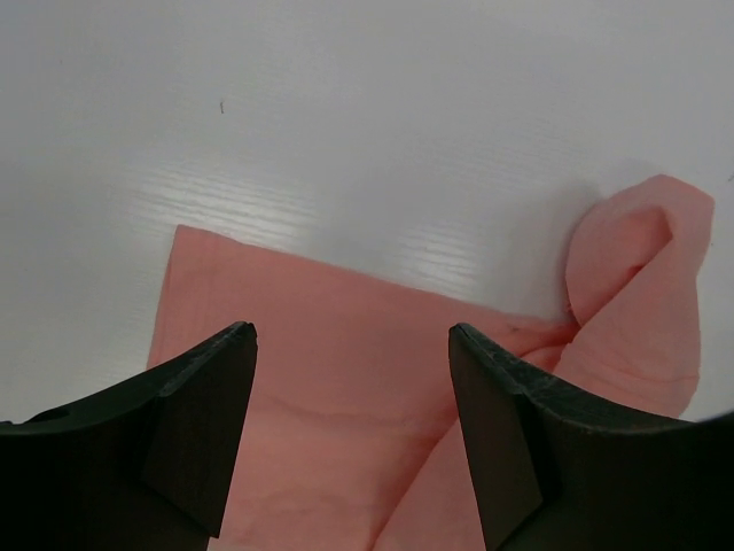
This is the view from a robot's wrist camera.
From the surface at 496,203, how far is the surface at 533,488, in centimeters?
Best guess: 25.4 cm.
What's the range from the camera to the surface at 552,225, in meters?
Close to 0.315 m.
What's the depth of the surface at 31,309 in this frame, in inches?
I'd say 10.6 in.
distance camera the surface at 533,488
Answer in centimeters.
Its depth is about 7.8 cm.
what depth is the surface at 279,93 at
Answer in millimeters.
About 282 mm from the camera.
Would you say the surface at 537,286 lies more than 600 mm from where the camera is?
no
